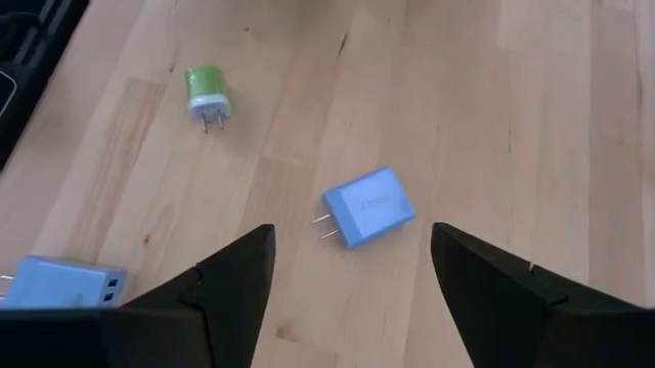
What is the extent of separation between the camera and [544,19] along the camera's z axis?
0.328 meters

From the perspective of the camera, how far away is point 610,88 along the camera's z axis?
0.313 metres

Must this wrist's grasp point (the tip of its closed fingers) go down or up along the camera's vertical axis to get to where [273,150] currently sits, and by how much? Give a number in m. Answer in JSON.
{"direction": "up", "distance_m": 0.045}

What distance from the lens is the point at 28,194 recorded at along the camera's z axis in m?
0.247

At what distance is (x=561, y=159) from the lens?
0.290m

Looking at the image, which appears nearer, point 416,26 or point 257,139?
point 257,139

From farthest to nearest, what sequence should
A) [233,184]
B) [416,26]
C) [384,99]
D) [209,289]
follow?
[416,26]
[384,99]
[233,184]
[209,289]

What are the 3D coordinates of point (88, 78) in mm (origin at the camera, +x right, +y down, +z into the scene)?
(-199, -87, 274)

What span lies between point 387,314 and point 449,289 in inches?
6.49

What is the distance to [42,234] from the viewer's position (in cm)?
24.0

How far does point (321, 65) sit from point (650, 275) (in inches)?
12.78

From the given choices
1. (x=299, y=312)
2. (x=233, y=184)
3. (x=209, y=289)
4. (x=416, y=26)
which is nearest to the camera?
(x=209, y=289)

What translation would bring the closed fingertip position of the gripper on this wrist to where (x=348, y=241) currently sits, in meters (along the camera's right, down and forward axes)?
(0.005, 0.023, 0.123)

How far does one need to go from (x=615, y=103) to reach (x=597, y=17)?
0.316ft

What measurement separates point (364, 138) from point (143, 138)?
180 mm

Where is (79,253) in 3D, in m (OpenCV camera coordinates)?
(-0.180, 0.051, 0.239)

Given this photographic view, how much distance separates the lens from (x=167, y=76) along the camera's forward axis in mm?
280

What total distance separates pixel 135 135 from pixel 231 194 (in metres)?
0.093

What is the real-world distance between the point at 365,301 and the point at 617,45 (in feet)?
1.158

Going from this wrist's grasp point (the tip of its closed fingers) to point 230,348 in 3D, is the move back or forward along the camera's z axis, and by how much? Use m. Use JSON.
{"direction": "back", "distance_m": 0.039}

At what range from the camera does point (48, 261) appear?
0.213 meters

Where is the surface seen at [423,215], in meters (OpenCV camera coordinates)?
(0.078, 0.026, 0.267)

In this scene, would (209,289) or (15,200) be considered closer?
(209,289)

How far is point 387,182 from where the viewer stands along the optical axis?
24.3cm

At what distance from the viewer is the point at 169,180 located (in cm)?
25.7

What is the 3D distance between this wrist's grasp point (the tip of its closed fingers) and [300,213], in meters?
0.153

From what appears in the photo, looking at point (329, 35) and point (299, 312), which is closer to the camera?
point (299, 312)
